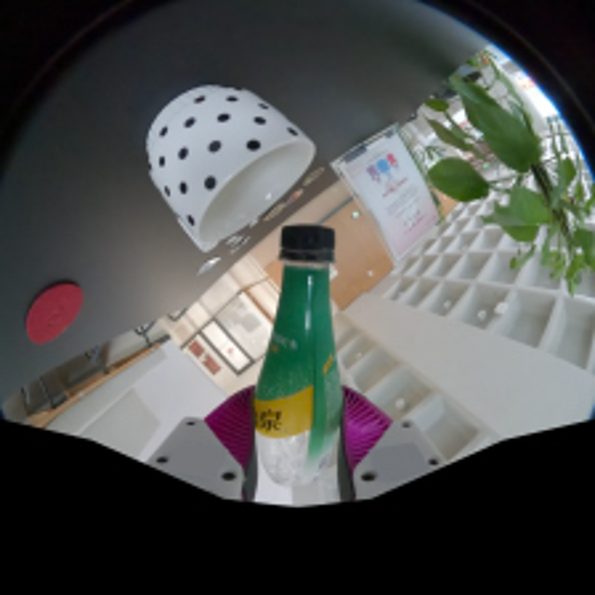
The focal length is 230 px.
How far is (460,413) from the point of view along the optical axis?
199.0cm

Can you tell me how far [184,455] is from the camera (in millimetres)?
67

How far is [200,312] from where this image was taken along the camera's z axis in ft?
16.174

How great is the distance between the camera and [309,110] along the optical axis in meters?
0.196

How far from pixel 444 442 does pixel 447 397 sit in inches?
24.84

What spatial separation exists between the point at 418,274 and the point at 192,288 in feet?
22.161

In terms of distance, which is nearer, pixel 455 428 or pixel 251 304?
pixel 455 428

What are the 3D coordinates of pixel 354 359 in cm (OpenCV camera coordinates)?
(140.1, 155.0, 546.8)

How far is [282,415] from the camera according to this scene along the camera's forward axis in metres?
0.107

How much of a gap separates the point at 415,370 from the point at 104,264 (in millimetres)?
3869

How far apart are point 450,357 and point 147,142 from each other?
375.2 centimetres

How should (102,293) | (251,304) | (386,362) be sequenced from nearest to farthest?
(102,293) → (386,362) → (251,304)

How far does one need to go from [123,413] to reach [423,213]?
230.2cm

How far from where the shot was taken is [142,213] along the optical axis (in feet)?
0.540

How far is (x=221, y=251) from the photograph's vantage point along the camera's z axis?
19.83 inches

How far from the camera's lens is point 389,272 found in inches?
286.28

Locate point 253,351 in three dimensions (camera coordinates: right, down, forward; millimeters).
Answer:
(-1385, 1733, 7104)

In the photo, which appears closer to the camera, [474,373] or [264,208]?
[264,208]

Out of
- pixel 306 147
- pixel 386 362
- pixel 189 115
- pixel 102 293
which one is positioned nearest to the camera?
pixel 189 115

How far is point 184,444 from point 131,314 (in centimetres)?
37.4

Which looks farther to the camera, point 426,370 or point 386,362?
point 386,362

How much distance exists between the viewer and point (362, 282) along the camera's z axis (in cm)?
732.1

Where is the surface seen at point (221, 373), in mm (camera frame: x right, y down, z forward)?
(-2426, 2440, 6890)
